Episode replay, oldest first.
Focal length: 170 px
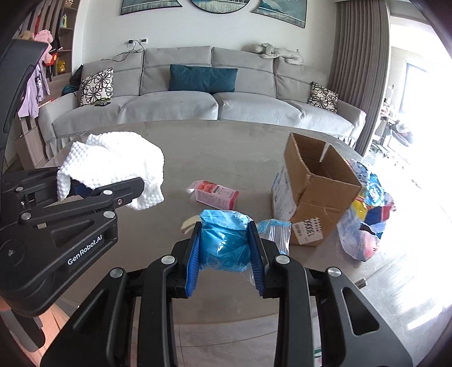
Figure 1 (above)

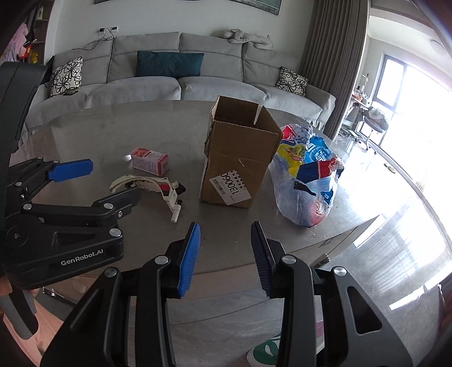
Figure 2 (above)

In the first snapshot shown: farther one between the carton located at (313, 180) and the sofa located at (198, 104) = The sofa
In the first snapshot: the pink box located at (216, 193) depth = 29.0 centimeters
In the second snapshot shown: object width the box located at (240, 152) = 7.9 centimeters
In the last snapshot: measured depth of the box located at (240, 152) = 19.2 centimeters
